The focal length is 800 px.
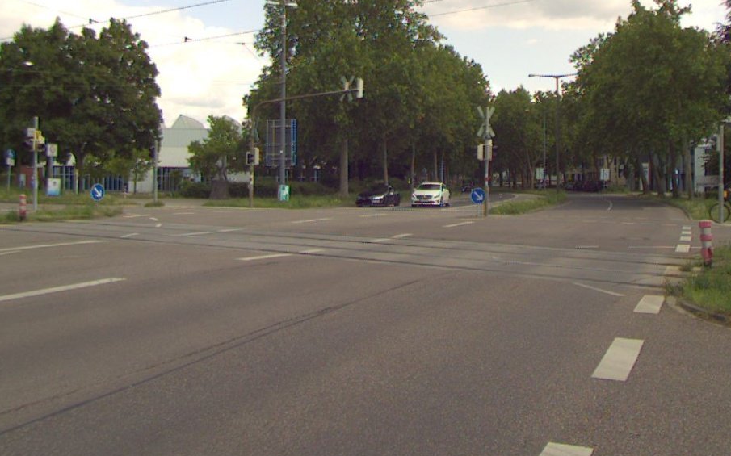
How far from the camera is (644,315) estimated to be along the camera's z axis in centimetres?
800

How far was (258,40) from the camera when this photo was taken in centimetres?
5676

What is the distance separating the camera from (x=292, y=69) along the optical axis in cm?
4891

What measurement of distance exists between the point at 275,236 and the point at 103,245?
4.25m

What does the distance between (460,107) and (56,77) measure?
3745 cm

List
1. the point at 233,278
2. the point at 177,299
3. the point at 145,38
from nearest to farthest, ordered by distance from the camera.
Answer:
the point at 177,299 → the point at 233,278 → the point at 145,38

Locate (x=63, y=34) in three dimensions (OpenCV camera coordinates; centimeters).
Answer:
(-2128, -1313, 5537)

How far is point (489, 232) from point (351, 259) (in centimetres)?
715

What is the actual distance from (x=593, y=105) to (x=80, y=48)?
4322 centimetres

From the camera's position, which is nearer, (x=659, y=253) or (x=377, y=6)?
(x=659, y=253)

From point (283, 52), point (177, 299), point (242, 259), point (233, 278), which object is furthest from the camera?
point (283, 52)

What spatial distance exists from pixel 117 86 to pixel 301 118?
14.2 metres

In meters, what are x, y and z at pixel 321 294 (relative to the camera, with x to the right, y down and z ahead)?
(-0.50, 0.72, 9.19)

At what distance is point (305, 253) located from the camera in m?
13.9

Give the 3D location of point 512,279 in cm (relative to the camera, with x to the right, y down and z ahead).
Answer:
(196, 65, 1064)

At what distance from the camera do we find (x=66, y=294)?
912 centimetres

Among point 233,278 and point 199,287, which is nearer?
point 199,287

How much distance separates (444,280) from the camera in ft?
34.2

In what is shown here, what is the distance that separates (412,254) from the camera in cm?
1421

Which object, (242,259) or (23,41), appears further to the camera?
(23,41)

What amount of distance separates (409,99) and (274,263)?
43689 millimetres

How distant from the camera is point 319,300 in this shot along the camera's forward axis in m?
8.81

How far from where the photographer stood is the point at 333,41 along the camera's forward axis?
4818cm
